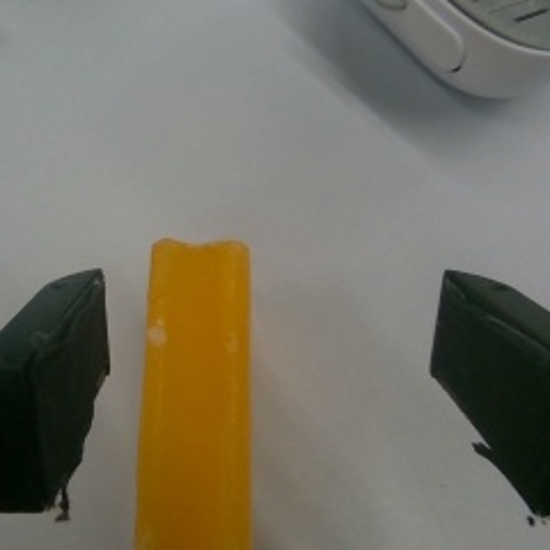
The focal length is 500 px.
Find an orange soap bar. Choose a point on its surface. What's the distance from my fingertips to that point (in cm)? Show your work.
Where the fingertips would meet: pixel (267, 303), depth ≈ 11.2 cm
Orange soap bar: pixel (193, 445), depth ≈ 12.3 cm
Ahead = object depth − fingertip depth = 12.3 − 11.2 = 1.1 cm
Right of the fingertips ≈ -1.7 cm
Down from the fingertips ≈ 3.6 cm
Straight-line distance = √(ahead² + right² + down²) = √(1.1² + (-1.7)² + 3.6²) = 4.1 cm
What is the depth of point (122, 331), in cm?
20.3
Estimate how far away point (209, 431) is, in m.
0.124
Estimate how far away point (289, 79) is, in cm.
23.8
